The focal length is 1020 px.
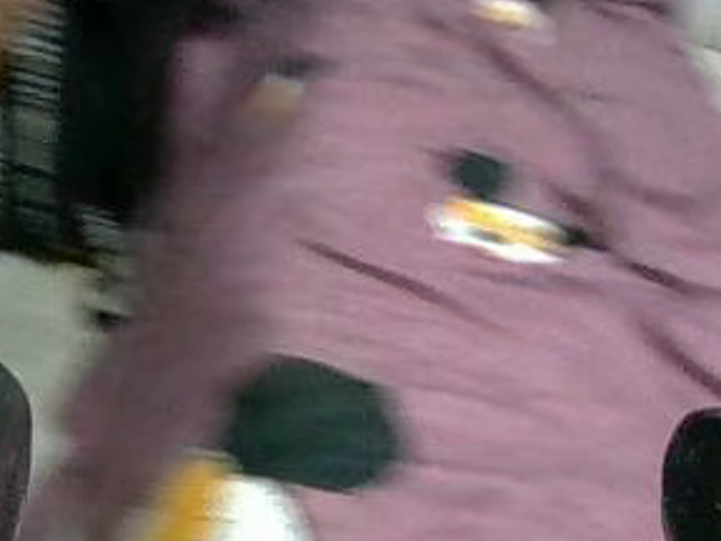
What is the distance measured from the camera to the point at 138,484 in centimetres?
53.9

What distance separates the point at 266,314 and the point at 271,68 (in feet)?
1.479

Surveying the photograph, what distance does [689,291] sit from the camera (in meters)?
0.681

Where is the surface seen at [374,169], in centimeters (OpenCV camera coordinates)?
(0.8, -7.0, 72.5)

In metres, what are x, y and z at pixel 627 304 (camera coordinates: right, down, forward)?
(0.167, 0.022, 0.654)

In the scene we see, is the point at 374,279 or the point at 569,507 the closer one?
the point at 569,507

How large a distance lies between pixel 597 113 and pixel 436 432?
51.6cm

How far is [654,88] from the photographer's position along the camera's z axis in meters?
1.033

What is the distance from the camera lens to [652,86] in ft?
3.406

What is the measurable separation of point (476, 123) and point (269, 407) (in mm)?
417

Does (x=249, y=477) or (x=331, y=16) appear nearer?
(x=249, y=477)

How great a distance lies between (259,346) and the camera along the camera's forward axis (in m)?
0.533

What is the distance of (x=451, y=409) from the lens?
510mm

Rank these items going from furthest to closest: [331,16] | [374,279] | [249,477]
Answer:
[331,16] > [374,279] > [249,477]

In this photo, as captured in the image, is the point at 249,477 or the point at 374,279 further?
the point at 374,279

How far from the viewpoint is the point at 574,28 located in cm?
111.3

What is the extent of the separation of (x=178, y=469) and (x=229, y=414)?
0.038 meters

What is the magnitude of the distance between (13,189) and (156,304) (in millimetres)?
406

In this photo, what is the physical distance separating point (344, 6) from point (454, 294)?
468 millimetres

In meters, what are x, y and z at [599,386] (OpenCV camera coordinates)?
(0.132, 0.065, 0.573)

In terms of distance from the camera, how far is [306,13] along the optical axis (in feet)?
3.306

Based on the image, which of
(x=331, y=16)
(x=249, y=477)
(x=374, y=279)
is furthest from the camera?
(x=331, y=16)

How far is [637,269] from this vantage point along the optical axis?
691 millimetres
